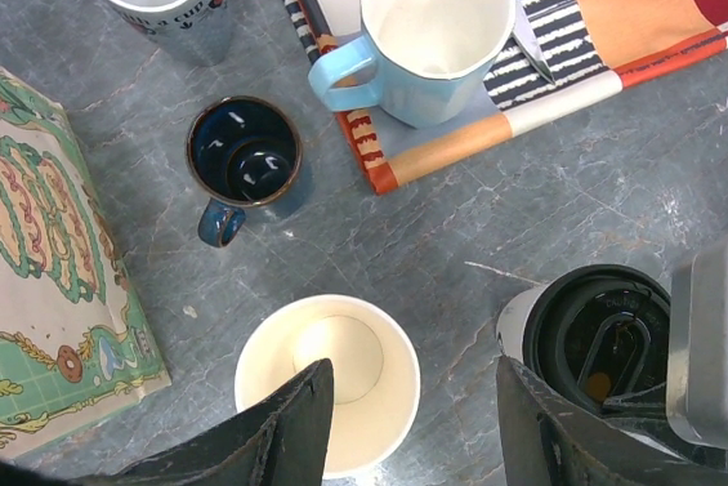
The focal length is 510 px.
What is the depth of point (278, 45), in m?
0.361
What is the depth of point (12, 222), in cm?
23.4
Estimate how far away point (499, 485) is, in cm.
38.3
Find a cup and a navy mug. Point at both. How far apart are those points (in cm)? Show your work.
Cup: at (431, 45), depth ~ 35.4 cm
Navy mug: at (245, 142), depth ~ 33.3 cm
Difference across the image ~ 14.4 cm
Depth difference = 35.4 - 33.3 = 2.1 cm
Distance = sqrt(difference across the image**2 + depth difference**2) = sqrt(14.4**2 + 2.1**2) = 14.6 cm
